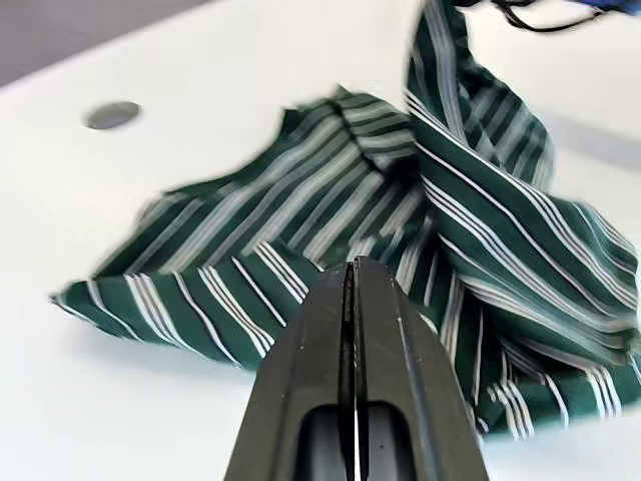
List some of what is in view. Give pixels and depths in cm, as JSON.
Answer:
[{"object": "shirt", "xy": [331, 210], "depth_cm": 23.8}]

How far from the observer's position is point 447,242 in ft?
0.604

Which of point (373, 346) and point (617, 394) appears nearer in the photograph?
point (373, 346)

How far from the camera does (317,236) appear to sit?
22.2 centimetres

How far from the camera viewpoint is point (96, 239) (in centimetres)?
22.7

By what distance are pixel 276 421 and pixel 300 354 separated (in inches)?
0.49

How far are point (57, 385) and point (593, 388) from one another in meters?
0.273

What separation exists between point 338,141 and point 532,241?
18.3cm

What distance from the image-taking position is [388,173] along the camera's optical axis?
10.20 inches

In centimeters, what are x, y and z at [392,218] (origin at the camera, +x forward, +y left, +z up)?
(21.9, -4.5, 2.8)

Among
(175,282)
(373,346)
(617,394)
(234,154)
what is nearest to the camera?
(373,346)

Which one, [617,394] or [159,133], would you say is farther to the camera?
[159,133]

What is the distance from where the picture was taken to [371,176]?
10.23 inches

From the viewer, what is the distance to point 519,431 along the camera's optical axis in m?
0.148

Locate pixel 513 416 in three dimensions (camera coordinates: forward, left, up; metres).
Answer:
(0.145, -0.087, -0.076)

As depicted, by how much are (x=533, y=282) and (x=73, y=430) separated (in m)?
0.266

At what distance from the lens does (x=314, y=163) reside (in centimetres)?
27.1

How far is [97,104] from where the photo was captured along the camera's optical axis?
330 millimetres
